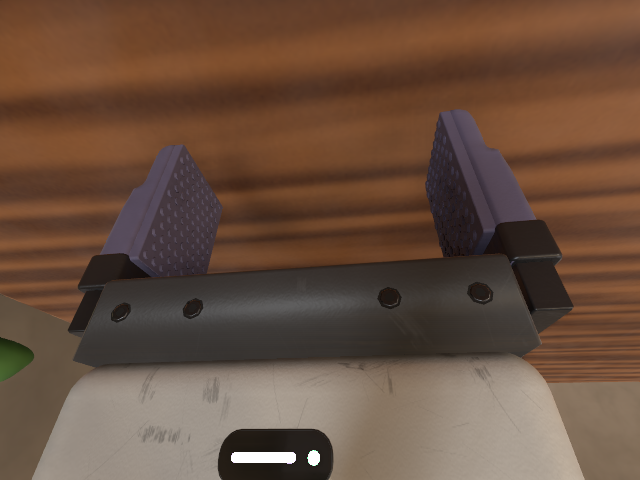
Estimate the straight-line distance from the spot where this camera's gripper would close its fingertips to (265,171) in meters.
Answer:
0.039

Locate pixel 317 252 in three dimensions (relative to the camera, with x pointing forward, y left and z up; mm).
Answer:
(222, 2, -9)

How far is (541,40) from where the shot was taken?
0.106 meters

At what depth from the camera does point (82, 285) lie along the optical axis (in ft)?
0.274

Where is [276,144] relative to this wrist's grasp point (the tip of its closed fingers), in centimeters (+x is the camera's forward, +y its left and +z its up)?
(1.6, 1.8, 1.4)

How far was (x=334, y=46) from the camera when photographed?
0.108 m

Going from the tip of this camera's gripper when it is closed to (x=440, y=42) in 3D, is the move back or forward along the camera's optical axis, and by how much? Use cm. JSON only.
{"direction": "back", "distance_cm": 2.1}

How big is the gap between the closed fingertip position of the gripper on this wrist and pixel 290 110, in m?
0.026

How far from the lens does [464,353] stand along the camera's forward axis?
58 millimetres

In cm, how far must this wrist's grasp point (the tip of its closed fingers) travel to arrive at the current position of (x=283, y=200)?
5.2

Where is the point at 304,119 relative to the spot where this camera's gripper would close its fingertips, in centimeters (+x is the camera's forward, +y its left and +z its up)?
(0.5, 0.4, 2.2)

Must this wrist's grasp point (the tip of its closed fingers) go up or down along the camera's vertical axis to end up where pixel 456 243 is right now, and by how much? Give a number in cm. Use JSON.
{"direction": "down", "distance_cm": 3.2}

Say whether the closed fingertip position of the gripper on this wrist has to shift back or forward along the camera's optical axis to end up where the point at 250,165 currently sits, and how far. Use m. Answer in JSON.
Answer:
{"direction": "forward", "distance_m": 0.026}

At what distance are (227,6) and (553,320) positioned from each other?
128 mm

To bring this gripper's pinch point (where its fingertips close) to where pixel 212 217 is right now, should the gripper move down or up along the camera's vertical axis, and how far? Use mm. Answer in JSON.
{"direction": "down", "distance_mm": 21}

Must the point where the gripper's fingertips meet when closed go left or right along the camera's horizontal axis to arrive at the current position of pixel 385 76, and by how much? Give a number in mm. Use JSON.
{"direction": "right", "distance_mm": 28}

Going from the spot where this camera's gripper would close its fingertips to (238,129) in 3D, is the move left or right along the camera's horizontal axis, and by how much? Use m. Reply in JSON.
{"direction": "left", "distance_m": 0.034}

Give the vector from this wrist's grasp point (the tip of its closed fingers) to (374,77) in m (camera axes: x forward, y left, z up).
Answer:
(-0.010, -0.024, 0.032)

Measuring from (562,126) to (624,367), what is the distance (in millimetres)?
617

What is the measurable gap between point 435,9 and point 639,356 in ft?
2.024
